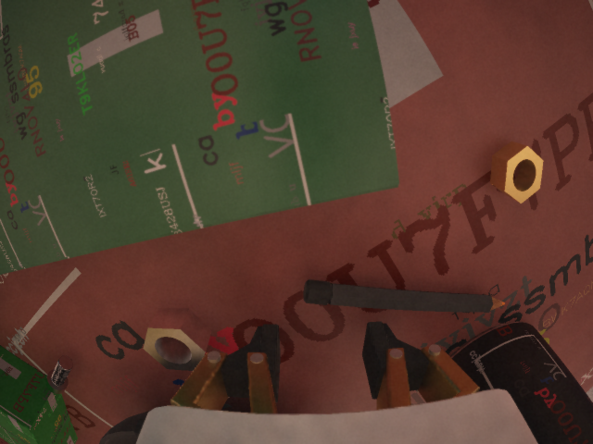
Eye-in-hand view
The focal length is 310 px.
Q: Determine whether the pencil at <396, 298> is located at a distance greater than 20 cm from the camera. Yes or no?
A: No.
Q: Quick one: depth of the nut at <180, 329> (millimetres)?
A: 109 mm.
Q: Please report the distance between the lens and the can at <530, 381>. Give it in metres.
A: 0.092 m.
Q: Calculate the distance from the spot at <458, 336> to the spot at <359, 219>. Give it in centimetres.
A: 8.7 cm.
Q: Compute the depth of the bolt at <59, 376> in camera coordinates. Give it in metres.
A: 0.130 m.
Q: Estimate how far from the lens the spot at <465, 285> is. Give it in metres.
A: 0.120 m.
